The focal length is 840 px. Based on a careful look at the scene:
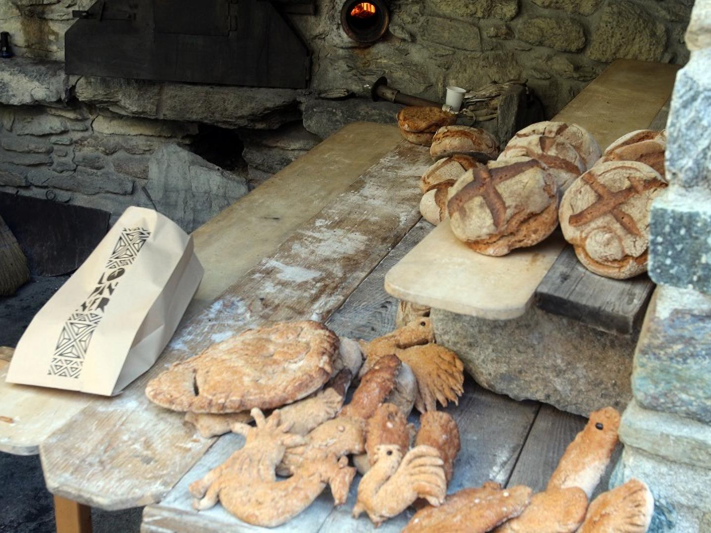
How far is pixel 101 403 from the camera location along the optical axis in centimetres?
172

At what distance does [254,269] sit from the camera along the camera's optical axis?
228 centimetres

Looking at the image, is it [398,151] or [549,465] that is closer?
[549,465]

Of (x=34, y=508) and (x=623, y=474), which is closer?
(x=623, y=474)

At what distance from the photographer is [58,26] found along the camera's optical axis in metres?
4.55

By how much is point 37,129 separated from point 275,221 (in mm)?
2884

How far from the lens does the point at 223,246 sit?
2.44 meters

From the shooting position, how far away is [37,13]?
4.55m

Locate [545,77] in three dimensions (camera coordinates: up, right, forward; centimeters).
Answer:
(85, 86, 378)

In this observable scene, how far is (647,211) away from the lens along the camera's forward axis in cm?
155

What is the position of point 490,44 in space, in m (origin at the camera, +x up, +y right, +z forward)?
(1.01, 0.62, 3.83)

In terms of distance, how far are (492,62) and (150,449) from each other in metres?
2.78

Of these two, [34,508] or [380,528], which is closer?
[380,528]

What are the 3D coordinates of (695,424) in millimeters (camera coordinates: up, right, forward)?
(-243, 522, 1288)

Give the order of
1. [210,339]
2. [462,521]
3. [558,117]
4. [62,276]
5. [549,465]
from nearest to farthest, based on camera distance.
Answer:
[462,521] < [549,465] < [210,339] < [558,117] < [62,276]

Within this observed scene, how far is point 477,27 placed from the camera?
3.82 metres

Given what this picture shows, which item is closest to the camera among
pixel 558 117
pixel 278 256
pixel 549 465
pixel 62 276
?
pixel 549 465

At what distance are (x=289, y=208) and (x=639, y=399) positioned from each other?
5.13ft

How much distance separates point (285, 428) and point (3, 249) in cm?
339

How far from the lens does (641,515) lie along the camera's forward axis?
4.04ft

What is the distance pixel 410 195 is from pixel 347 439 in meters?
1.37

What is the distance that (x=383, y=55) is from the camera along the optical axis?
406cm

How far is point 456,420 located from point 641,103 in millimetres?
1763
